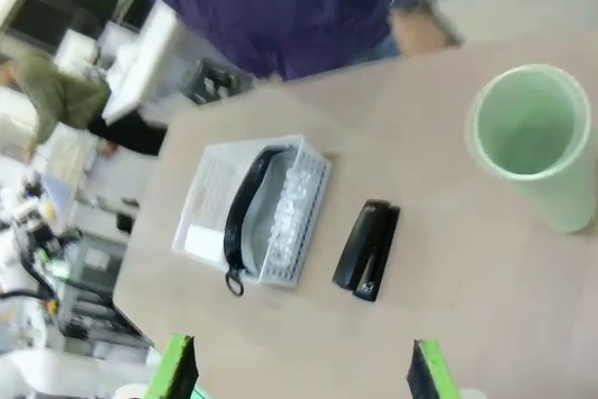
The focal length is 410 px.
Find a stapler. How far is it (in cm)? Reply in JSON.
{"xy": [365, 250], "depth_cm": 44.9}
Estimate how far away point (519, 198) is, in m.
0.366
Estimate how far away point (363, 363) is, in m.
0.450
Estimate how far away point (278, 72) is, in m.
0.760
